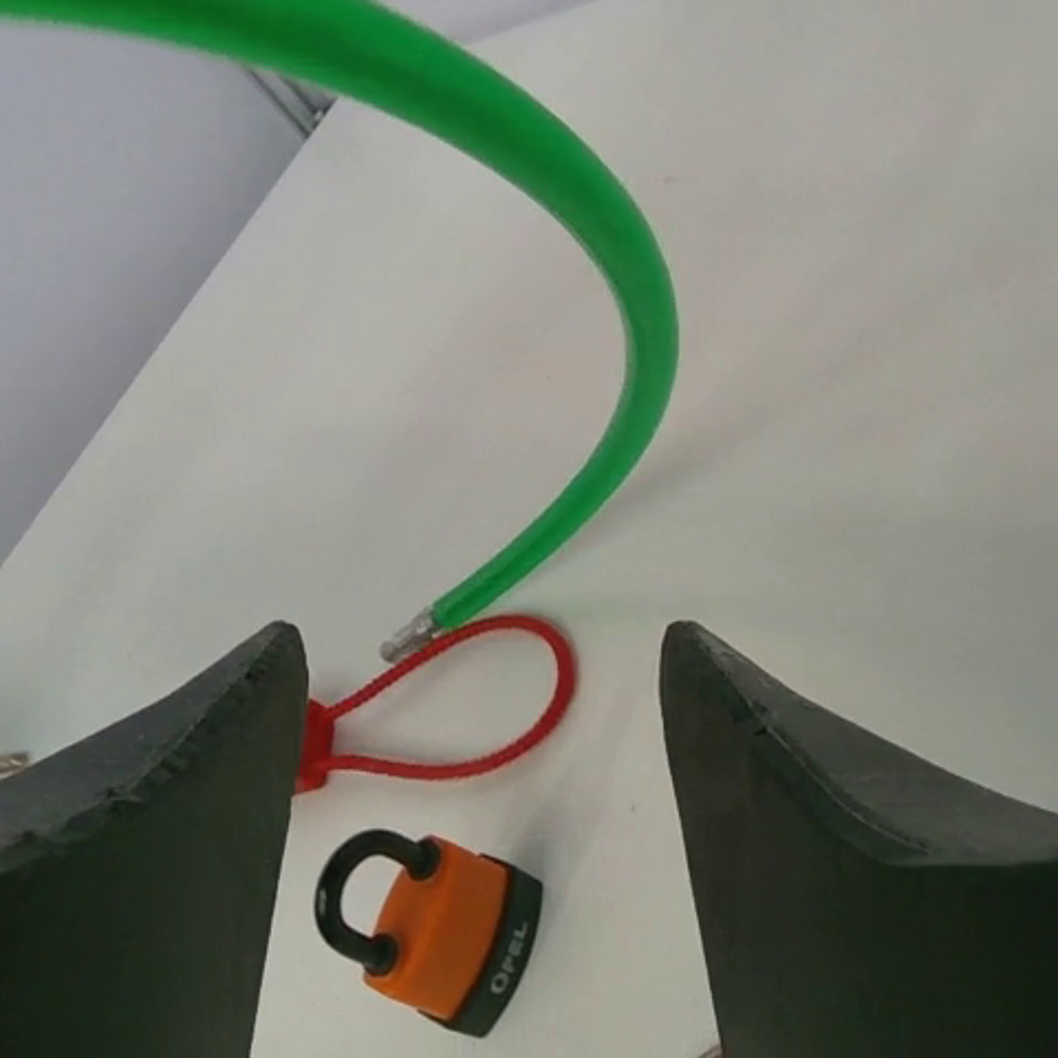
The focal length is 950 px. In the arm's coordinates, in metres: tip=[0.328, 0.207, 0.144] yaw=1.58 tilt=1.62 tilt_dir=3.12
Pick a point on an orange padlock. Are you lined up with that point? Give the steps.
Orange padlock: pixel (446, 948)
Spot straight below the gripper: (812, 907)
Error right in the picture ≈ -0.086 m
Error up in the picture ≈ -0.001 m
Picture right, in the arm's axes = (cos(yaw), sin(yaw)) = (cos(1.58), sin(1.58)) = (-0.009, 1.000)
Picture up, in the arm's axes = (-sin(yaw), cos(yaw)) = (-1.000, -0.009)
Move = error right * picture right + error up * picture up = -0.086 * (-0.009, 1.000) + (-0.001) * (-1.000, -0.009) = (0.002, -0.086) m
Goal = tip + move = (0.328, 0.207) + (0.002, -0.086) = (0.330, 0.121) m
Length of the move = sqrt(0.002^2 + (-0.086)^2) = 0.086 m
Lined up (within 0.02 m)? 0.086 >= 0.02, so no
